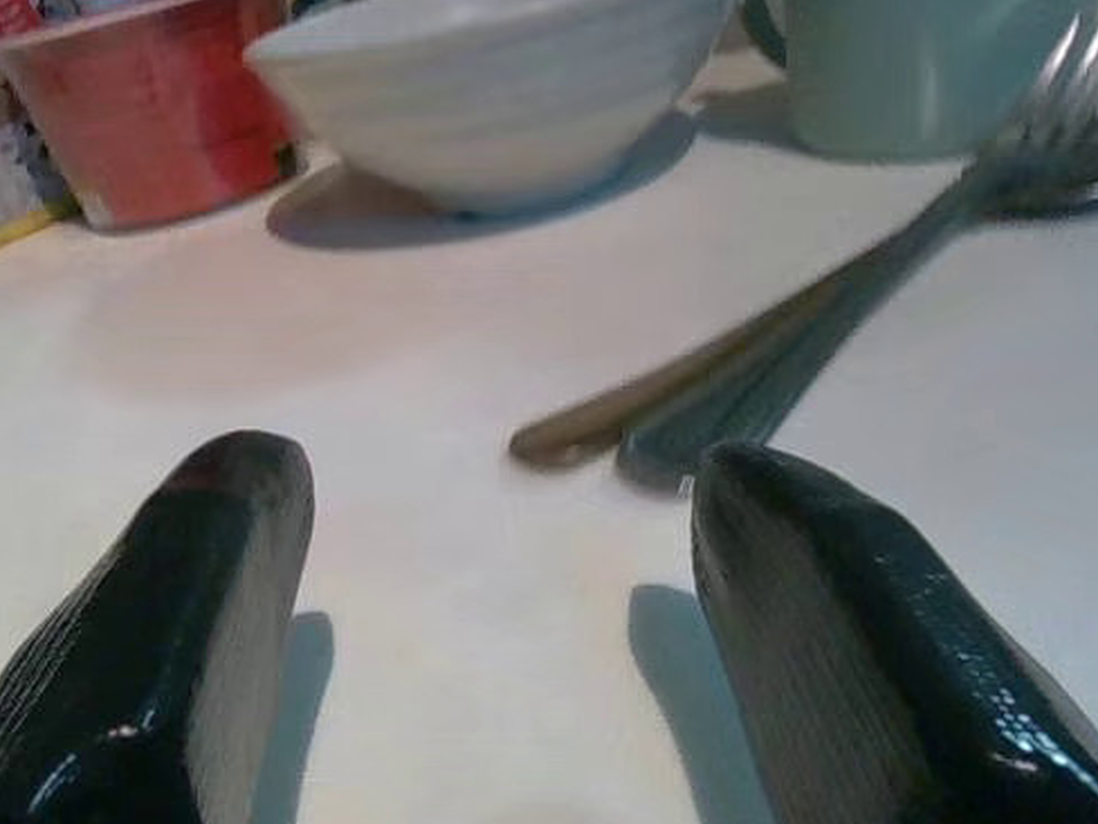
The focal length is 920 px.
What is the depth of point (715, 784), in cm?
10.5
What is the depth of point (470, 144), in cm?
26.1
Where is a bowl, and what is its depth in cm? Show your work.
Pixel: (156, 120)
Edge pixels: (133, 5), (188, 213)
Span in the image = √((188 - 133)² + (213 - 5)²) = 215 px
True span ≈ 8.3 cm
Distance from the camera = focal length · true span / span in the image = 920 · 8.3 / 215 = 35.5 cm
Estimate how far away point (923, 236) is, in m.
0.210
